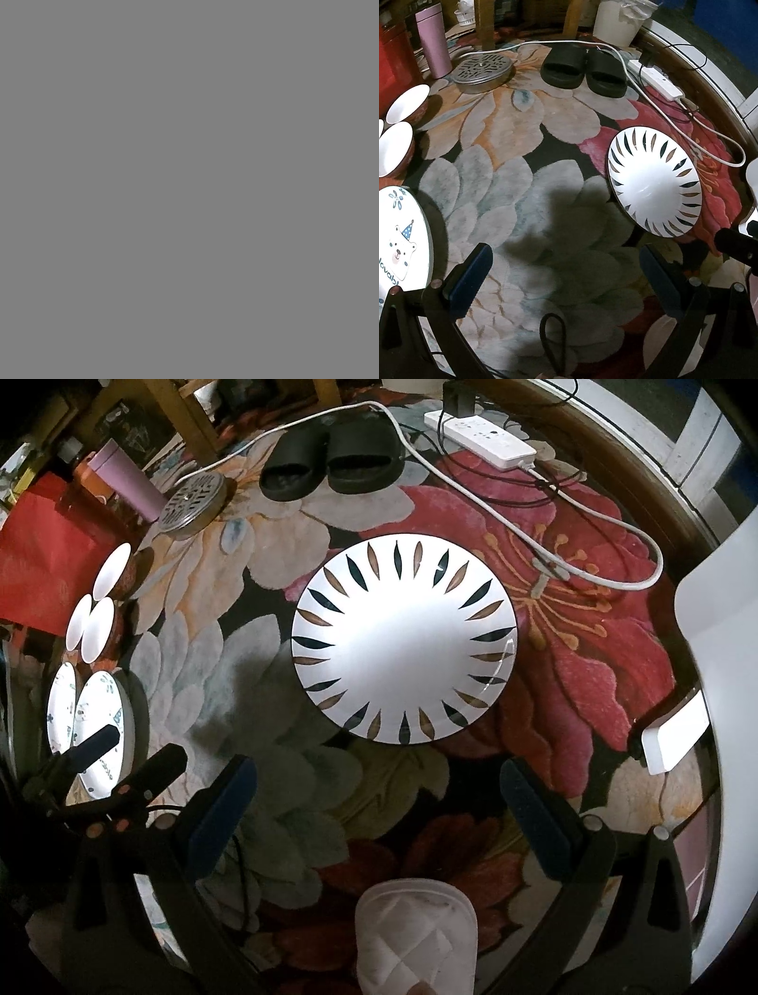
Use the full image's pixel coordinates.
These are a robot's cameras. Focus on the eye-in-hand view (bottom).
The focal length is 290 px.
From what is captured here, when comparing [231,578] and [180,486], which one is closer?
[231,578]

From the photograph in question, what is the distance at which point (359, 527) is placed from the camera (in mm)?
310

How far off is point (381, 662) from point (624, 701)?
10.38 inches

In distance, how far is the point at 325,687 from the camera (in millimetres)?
253

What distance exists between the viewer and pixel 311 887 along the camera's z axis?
0.748 feet

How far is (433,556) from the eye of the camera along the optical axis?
26.8cm

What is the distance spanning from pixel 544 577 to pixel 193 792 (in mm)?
462

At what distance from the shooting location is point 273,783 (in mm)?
257

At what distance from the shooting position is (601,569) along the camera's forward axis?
26.2 centimetres

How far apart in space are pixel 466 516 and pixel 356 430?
8.12 inches

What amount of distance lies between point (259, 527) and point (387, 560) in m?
0.200

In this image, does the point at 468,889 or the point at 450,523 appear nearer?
the point at 468,889

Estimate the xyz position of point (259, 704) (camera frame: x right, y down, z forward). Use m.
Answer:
(-0.116, 0.024, 0.276)

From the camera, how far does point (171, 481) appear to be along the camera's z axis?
425mm

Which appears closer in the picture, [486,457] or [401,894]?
[401,894]

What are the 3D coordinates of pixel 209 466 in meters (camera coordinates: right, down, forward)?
(-0.330, -0.427, 0.391)

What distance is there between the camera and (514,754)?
0.232 meters
